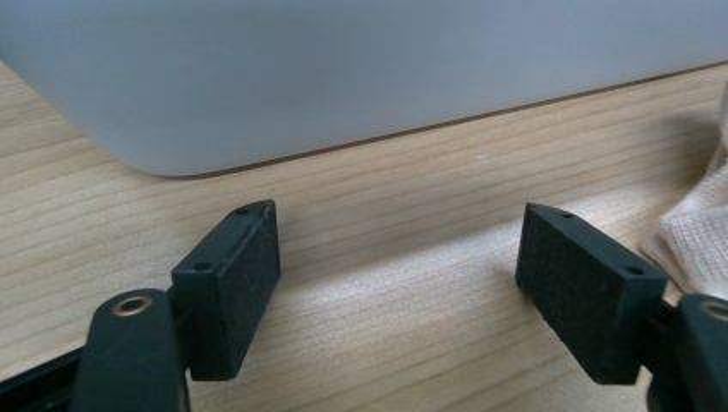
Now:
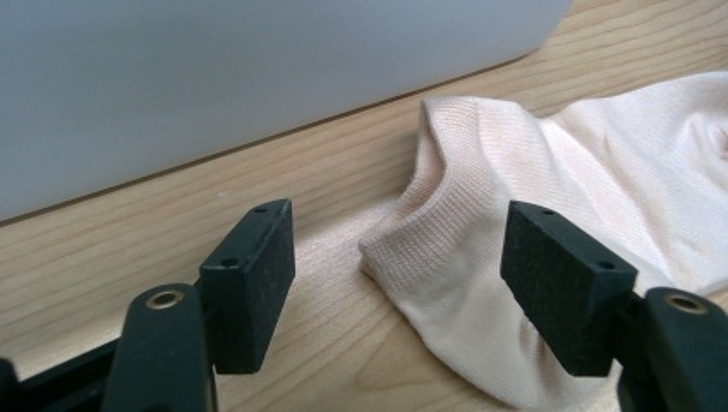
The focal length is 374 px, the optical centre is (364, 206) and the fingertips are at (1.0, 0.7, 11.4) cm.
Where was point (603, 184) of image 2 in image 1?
out of view
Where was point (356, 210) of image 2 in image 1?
[622, 190]
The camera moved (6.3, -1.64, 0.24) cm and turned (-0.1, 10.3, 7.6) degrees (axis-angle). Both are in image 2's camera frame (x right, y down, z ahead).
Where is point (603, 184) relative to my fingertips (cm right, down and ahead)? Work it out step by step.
In image 1: out of view, so can't triangulate
Depth by eye ≈ 13.8 cm
Right of the camera = (x - centre x) · depth / focal length = (603 - 364) · 13.8 / 374 = 8.8 cm
Down from the camera = (y - centre y) · depth / focal length = (184 - 206) · 13.8 / 374 = -0.8 cm
From the fingertips = (right, down, depth) - fingertips = (8.8, -0.8, 13.8) - (1.0, 0.7, 11.4) = (7.8, -1.5, 2.4) cm
Between the fingers? no
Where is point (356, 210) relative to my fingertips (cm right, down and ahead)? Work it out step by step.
In image 1: (622, 190)
Lens distortion: small
Corrected for the turn = (622, 190) rotated by (0.1, -10.3, -7.6) degrees = (529, 164)
Parallax in x = 529 - 356 = 173 px
Pixels from centre = 529 - 364 = 165 px
Depth = (focal length · move right - pixels from centre · move ahead) / parallax = (374 · 6.3 - 165 · 0.24) / 173 = (2356.2 - 39.6) / 173 = 2316.6 / 173 = 13.4 cm
Right of the camera = (x - centre x) · depth / focal length = (356 - 364) · 13.4 / 374 = -0.3 cm
Down from the camera = (y - centre y) · depth / focal length = (210 - 206) · 13.4 / 374 = 0.1 cm
From the fingertips = (right, down, depth) - fingertips = (-0.3, 0.1, 13.4) - (1.0, 0.7, 11.4) = (-1.3, -0.6, 2.0) cm
Between the fingers? no
